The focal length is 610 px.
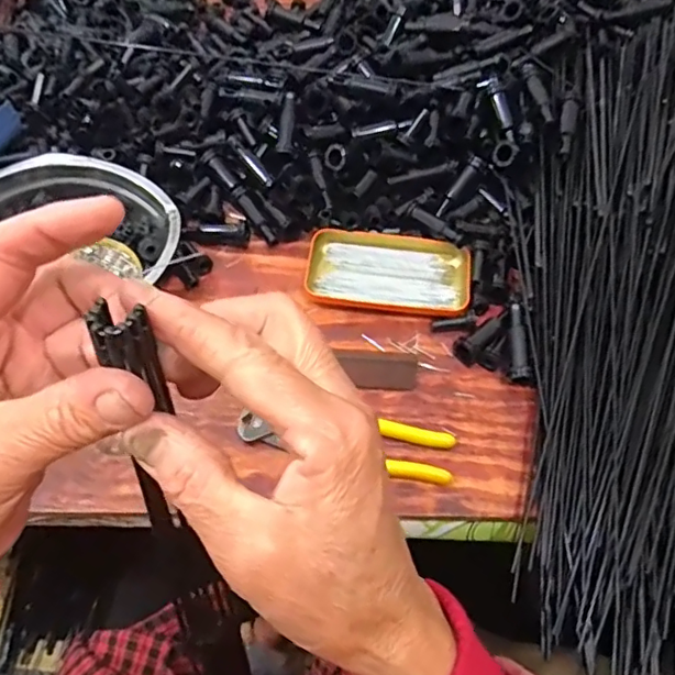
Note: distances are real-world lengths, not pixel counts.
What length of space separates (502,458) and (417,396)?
0.084 meters

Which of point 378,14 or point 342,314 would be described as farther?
point 378,14

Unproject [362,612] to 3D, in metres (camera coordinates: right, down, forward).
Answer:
(0.008, 0.090, 0.200)

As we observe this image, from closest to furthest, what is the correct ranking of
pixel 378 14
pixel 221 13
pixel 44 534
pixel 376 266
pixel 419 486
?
pixel 419 486
pixel 376 266
pixel 378 14
pixel 221 13
pixel 44 534

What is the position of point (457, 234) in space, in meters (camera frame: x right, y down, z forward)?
(0.108, -0.092, 0.550)

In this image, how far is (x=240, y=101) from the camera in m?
0.614

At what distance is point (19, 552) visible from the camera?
1.138 meters

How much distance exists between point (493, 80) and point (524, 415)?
1.103ft

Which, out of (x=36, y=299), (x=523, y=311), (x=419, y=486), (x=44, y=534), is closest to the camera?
(x=36, y=299)

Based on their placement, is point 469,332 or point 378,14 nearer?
point 469,332

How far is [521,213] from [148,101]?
15.06 inches

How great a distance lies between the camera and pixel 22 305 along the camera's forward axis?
233mm

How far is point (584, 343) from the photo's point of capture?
499mm

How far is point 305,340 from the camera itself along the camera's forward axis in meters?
0.226

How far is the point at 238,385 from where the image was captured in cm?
19.8

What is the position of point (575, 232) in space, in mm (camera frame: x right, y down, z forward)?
(210, -93, 542)

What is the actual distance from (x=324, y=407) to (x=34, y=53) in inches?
24.08

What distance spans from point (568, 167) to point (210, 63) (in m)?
0.383

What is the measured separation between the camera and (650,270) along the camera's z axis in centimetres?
51.0

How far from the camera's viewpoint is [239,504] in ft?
0.643

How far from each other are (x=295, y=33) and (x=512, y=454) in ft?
1.798

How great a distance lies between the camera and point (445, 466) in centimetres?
47.7

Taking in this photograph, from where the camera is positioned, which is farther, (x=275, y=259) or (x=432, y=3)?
(x=432, y=3)
